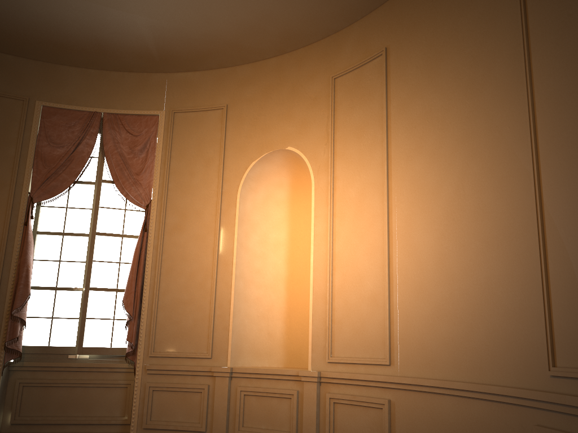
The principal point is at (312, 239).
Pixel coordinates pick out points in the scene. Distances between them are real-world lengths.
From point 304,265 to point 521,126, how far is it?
2.88 meters

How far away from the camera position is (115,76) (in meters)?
5.94

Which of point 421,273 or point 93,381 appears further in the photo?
point 93,381

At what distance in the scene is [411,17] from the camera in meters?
4.34

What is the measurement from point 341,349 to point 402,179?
5.12 feet

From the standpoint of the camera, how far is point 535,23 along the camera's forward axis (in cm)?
293

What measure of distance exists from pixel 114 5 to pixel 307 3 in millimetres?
1857

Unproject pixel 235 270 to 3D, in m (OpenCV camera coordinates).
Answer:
(-0.80, 0.33, 5.23)

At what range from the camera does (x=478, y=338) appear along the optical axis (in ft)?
10.6

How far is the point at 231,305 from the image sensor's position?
203 inches

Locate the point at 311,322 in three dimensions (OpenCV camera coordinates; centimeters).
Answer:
(-1, 78, 466)

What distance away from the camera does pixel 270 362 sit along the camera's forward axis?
527 centimetres

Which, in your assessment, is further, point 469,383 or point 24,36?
point 24,36

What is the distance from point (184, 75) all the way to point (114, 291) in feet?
8.67

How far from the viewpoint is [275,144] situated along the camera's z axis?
5338 millimetres

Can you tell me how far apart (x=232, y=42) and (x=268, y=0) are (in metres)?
0.79

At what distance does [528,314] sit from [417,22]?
2710 mm

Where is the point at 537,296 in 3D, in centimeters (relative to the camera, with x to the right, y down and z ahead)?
(124, 32, 276)

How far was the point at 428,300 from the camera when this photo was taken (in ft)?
12.2

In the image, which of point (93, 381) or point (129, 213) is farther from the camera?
point (129, 213)

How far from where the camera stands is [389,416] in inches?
153

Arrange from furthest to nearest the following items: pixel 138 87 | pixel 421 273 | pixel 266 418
pixel 138 87, pixel 266 418, pixel 421 273

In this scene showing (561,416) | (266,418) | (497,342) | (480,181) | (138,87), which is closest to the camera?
(561,416)
